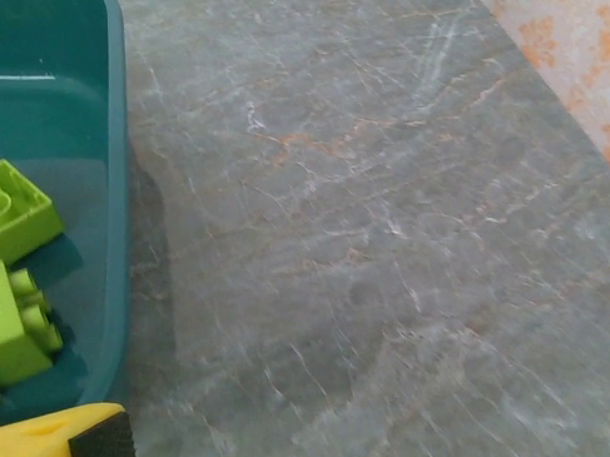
(1) Looking at the wrist feed, should the fingers be moved up or down to point at the teal tub near (46, 75)?
Solution: up
(2) Checking: how far is the teal tub near (46, 75) from my camera right now?
Solution: 254 mm
(3) How far sideways must you move the gripper to be aligned with the teal tub near (46, 75)?
Solution: 172 mm left
